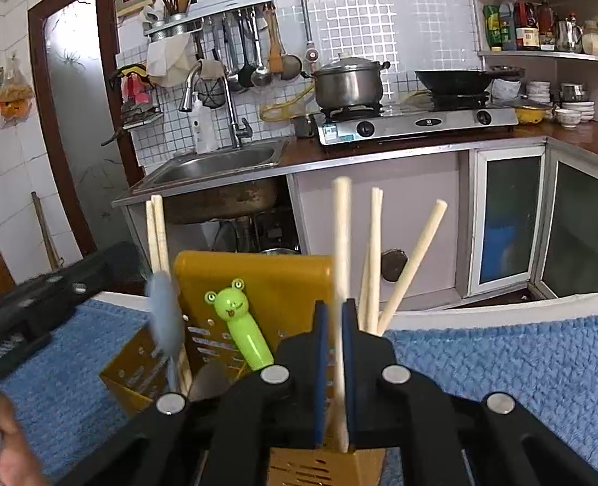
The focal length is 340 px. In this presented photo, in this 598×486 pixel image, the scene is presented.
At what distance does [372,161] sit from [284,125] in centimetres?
58.7

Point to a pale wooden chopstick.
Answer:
[340, 234]

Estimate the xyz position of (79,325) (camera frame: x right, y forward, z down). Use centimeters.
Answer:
(-33.2, 42.3, 12.8)

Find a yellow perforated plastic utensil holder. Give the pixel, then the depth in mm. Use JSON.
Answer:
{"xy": [321, 484], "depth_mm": 136}

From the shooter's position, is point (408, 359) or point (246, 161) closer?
point (408, 359)

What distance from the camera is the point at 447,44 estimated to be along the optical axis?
1.266 m

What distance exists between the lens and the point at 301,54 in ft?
4.290

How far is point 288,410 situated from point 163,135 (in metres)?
1.656

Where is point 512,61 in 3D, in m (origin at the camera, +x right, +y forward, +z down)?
(1.025, 1.228, -0.879)

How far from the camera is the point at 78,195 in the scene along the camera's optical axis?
1.679 metres

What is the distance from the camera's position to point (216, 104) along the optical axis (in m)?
1.386

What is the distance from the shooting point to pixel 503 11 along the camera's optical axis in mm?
1058

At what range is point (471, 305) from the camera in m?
1.210

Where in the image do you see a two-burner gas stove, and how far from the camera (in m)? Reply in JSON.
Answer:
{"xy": [419, 123], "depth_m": 0.971}

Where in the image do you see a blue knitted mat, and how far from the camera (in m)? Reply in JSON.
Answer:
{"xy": [551, 398], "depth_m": 0.207}

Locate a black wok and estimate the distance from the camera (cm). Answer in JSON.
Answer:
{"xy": [463, 79], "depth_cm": 96.9}

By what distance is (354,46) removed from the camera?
1.293m

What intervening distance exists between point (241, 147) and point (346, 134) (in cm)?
54.9

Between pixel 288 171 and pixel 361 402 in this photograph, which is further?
pixel 288 171

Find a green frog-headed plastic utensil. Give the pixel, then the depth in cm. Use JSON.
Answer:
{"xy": [238, 321], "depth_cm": 17.6}

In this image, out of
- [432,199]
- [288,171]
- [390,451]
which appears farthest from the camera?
[432,199]

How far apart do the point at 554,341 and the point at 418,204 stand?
0.875 meters

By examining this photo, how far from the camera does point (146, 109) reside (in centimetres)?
134.1
